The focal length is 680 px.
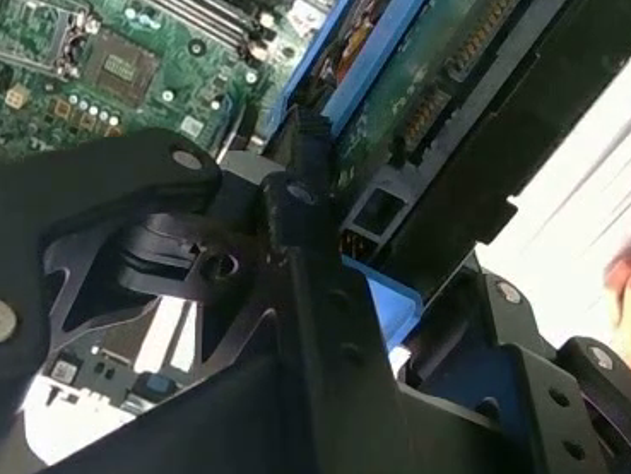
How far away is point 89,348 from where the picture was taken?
0.416 meters

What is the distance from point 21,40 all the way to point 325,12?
0.215m

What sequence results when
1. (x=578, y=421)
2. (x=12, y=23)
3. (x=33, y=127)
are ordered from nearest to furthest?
1. (x=578, y=421)
2. (x=12, y=23)
3. (x=33, y=127)

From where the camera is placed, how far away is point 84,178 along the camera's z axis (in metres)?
0.096

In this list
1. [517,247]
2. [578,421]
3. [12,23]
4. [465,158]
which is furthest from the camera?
[517,247]

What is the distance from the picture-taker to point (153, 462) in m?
0.069

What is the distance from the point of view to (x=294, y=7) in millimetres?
339

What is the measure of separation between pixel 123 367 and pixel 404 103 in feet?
1.127

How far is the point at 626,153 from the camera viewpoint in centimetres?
46.4

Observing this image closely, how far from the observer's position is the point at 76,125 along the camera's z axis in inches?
18.23

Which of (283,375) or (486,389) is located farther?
(486,389)

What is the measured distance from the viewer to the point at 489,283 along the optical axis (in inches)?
5.13

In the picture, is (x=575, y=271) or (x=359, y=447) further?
(x=575, y=271)

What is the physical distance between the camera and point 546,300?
0.540 metres

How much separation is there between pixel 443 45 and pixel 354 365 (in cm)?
5.9

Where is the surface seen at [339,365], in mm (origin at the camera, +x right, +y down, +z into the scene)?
(3, 15, 82)

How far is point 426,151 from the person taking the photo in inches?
4.68

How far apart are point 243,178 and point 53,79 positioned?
373 mm

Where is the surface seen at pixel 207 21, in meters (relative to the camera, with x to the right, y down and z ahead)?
(-0.066, -0.132, 0.410)

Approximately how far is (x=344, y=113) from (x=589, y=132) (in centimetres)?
36.1

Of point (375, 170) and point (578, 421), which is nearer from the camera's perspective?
point (578, 421)

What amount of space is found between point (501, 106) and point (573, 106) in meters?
0.012

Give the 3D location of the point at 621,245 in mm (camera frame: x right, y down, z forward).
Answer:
(230, 6, 506)
